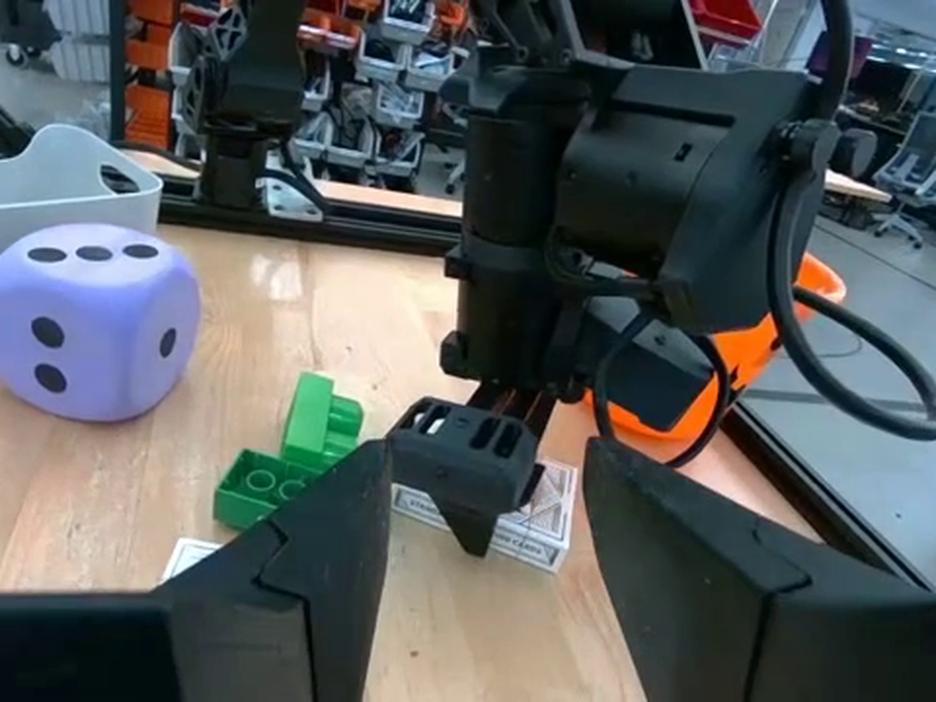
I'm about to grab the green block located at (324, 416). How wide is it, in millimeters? 37 millimeters
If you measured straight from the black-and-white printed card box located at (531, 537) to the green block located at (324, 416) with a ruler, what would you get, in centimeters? 12.2 centimeters
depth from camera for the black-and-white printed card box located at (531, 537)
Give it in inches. 12.5 inches
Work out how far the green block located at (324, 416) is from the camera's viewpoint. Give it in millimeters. 327 millimeters
